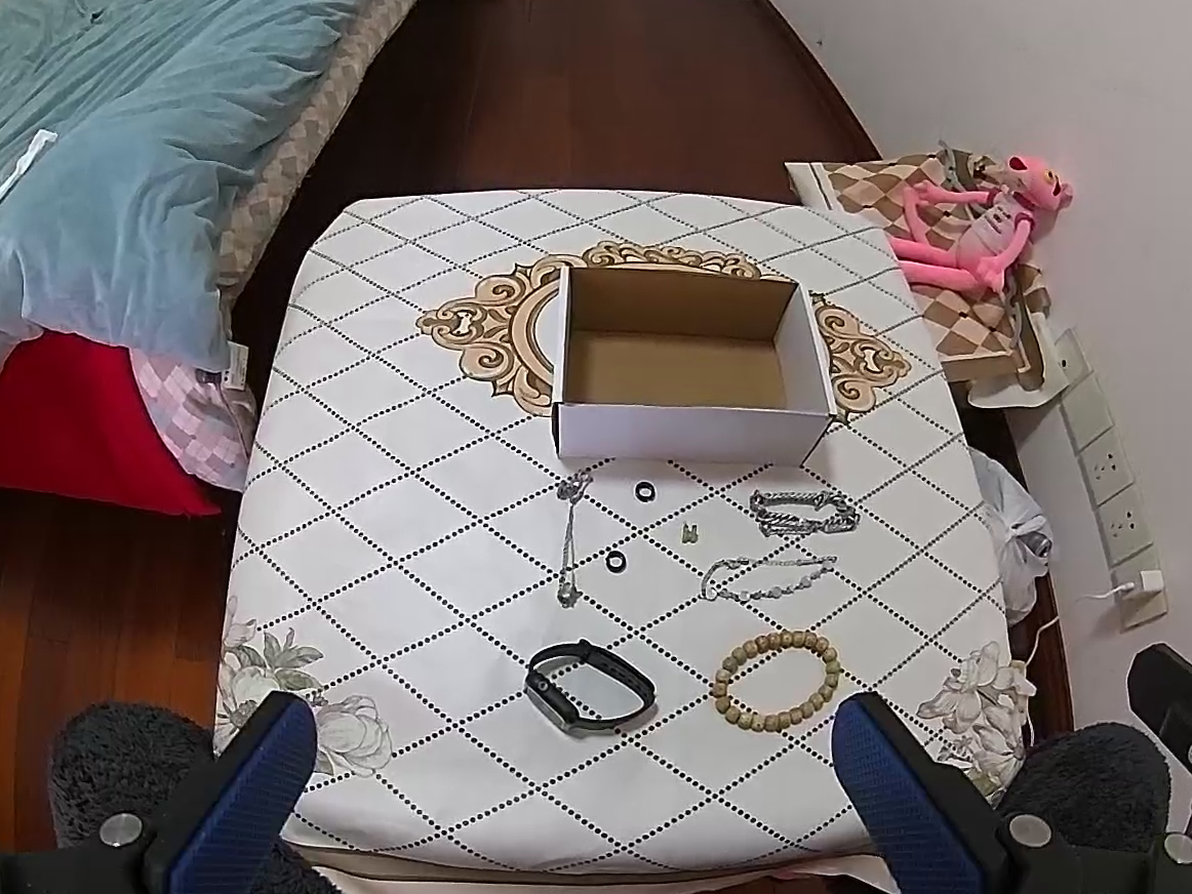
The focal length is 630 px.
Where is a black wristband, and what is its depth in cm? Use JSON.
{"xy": [602, 660], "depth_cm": 37.5}
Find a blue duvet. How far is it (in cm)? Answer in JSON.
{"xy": [168, 49], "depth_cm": 55.6}
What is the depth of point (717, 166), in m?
1.27
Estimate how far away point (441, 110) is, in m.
1.36
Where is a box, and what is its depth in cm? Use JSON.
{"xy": [670, 364], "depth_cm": 47.3}
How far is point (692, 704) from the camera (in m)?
0.37
